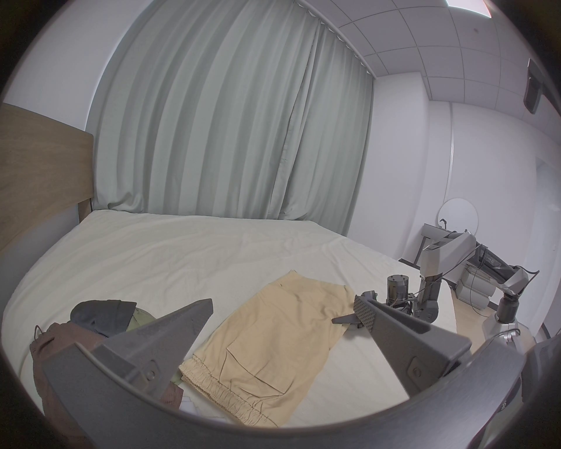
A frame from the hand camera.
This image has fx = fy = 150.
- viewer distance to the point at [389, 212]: 1773mm
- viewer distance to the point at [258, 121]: 1045mm
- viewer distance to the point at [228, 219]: 1135mm
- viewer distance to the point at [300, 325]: 293mm
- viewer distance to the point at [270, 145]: 1202mm
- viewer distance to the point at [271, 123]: 1112mm
